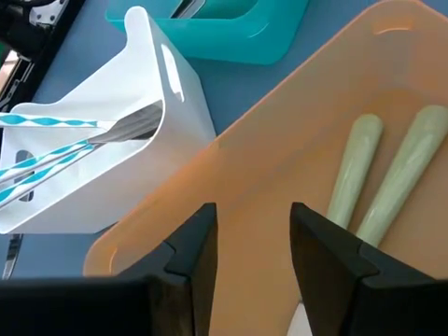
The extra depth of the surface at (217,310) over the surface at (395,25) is 0.059 m.
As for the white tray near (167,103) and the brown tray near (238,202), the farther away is the brown tray.
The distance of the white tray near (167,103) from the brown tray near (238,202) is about 0.094 m.
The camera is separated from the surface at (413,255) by 0.170 m.
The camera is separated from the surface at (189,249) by 0.070 m.
